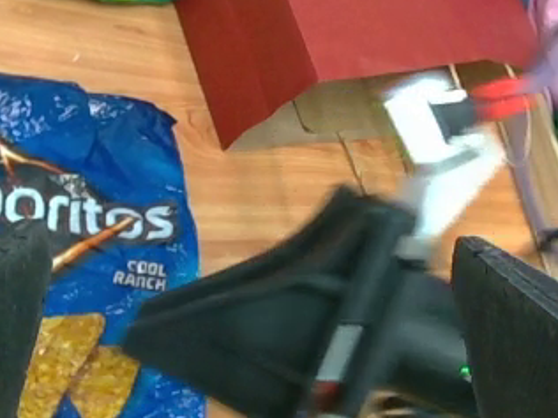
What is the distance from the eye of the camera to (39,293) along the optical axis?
14.3 centimetres

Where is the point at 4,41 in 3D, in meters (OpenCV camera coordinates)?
(-0.186, -0.114, 0.452)

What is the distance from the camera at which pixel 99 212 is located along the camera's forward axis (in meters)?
0.423

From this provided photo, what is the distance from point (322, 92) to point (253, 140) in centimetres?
10.2

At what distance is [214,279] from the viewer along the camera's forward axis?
302 mm

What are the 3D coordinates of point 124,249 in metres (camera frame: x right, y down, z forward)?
(-0.094, 0.024, 0.417)

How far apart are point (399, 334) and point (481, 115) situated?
95mm

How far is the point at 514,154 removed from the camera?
74.2 cm

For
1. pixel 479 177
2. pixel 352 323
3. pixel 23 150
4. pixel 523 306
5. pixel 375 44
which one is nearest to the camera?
pixel 523 306

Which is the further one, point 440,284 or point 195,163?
point 195,163

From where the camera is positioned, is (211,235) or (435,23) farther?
(435,23)

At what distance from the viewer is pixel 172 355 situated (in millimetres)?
282

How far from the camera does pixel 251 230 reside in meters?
0.515

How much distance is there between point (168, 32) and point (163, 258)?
0.671 ft

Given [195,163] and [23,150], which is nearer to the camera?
[23,150]

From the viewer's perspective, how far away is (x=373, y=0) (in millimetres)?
502

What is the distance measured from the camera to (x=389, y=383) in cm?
28.8

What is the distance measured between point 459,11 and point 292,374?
0.394 metres

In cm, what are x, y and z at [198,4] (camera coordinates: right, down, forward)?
(-6.3, -16.1, 52.9)

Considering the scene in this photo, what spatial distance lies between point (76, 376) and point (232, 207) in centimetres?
18.4

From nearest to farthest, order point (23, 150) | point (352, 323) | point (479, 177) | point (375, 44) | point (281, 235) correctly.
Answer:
point (352, 323), point (479, 177), point (23, 150), point (375, 44), point (281, 235)

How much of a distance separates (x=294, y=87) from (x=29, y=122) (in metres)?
0.172

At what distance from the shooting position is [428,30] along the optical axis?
52.6cm
